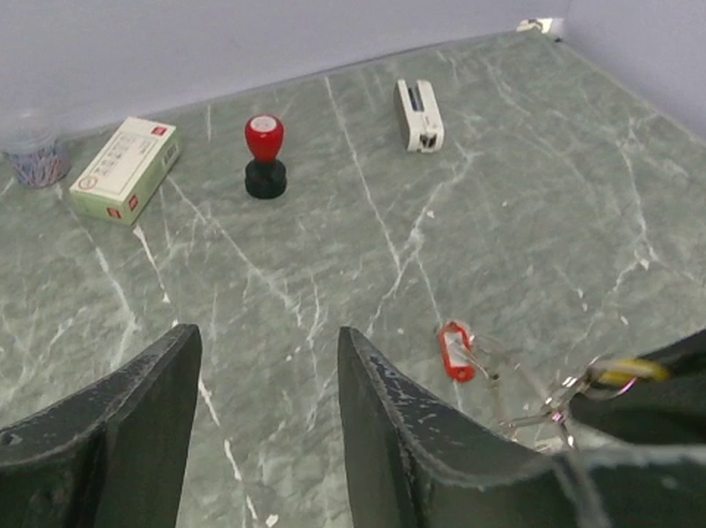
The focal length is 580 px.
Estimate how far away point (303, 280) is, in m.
0.50
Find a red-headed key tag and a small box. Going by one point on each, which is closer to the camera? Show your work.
Red-headed key tag: pixel (455, 338), depth ~ 45.4 cm
Small box: pixel (128, 169), depth ~ 53.1 cm
Comparison: 45.4 < 53.1
Closer to the camera: red-headed key tag
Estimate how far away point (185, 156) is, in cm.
60.0
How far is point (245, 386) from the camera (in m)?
0.43
